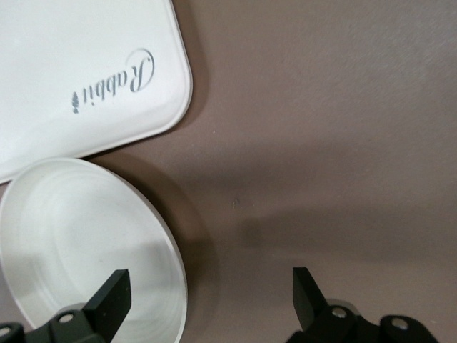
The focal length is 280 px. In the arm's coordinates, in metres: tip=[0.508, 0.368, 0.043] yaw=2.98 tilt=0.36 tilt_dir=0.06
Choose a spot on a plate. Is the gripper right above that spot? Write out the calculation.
Plate: at (76, 224)
Going straight down, the gripper lands at: (236, 242)
Offset right in the picture: about -0.154 m
Offset up in the picture: about -0.004 m
Picture right, in the arm's axes = (cos(yaw), sin(yaw)) = (cos(2.98), sin(2.98)) = (-0.987, 0.161)
Picture up, in the arm's axes = (-sin(yaw), cos(yaw)) = (-0.161, -0.987)
Move = offset right * picture right + offset up * picture up = -0.154 * (-0.987, 0.161) + (-0.004) * (-0.161, -0.987) = (0.153, -0.021) m
Goal = tip + move = (0.508, 0.368) + (0.153, -0.021) = (0.661, 0.347) m
Length of the move = sqrt(0.153^2 + (-0.021)^2) = 0.154 m
Lined up (within 0.02 m)? 0.154 >= 0.02, so no
